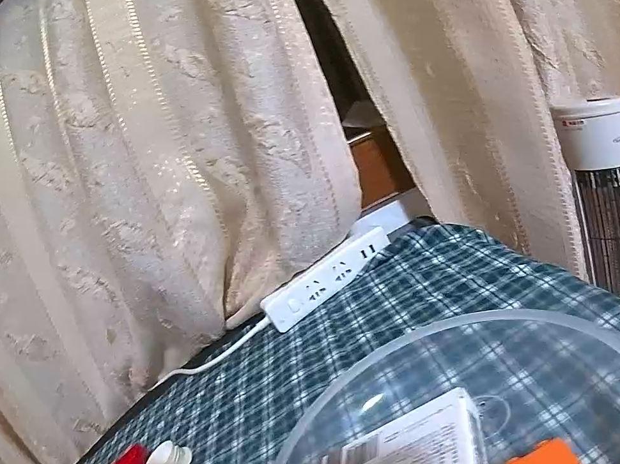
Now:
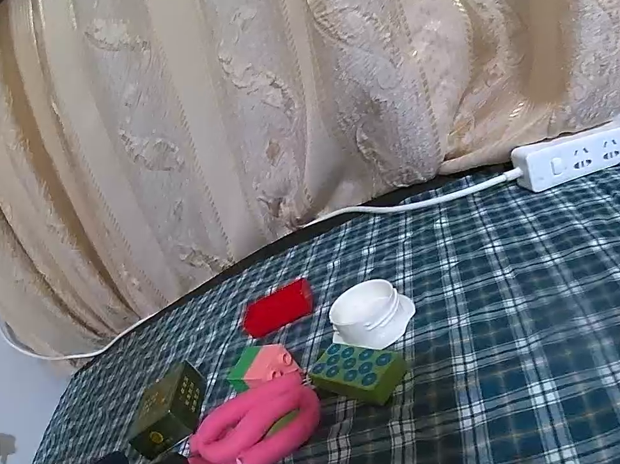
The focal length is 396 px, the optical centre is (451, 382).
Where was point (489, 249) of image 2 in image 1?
[237, 399]
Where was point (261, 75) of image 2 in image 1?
[88, 276]
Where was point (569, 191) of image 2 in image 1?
[304, 325]
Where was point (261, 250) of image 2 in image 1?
[126, 414]
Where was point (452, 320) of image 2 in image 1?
[206, 462]
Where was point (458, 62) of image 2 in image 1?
[212, 237]
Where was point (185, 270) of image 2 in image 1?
[77, 436]
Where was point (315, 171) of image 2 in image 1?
[143, 348]
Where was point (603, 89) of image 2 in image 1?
[309, 228]
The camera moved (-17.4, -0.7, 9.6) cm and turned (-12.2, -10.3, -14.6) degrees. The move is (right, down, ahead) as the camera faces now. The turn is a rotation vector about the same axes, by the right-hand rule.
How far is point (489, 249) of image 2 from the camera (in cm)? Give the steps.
In image 1: (237, 399)
Lens distortion: too large to triangulate
Estimated depth ≈ 30.3 cm
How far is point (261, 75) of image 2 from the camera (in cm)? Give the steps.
In image 1: (88, 276)
Lens distortion: too large to triangulate
Estimated depth ≈ 30.7 cm
